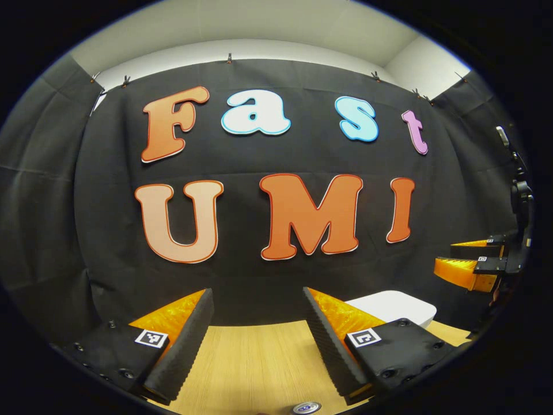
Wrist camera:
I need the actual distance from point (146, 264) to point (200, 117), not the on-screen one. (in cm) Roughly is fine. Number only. 56
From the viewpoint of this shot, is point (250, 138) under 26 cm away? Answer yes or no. no
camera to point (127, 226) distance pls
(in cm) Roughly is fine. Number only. 44
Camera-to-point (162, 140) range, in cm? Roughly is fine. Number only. 45
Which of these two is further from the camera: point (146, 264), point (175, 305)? point (146, 264)
